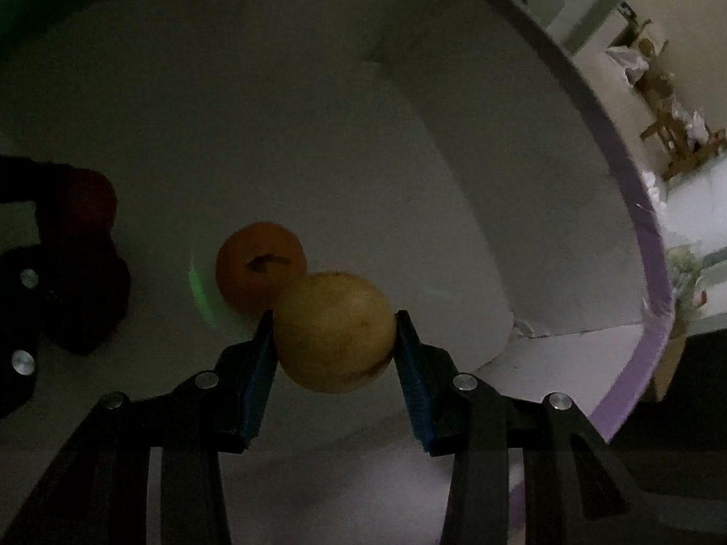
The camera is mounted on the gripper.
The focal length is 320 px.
**Teleop here, how wide is the yellow round fruit located at (332, 322) so I can set the jaws, in cm?**
4.1 cm.

**How far does the camera sit from the yellow round fruit located at (332, 322), in cm?**
9.7 cm.

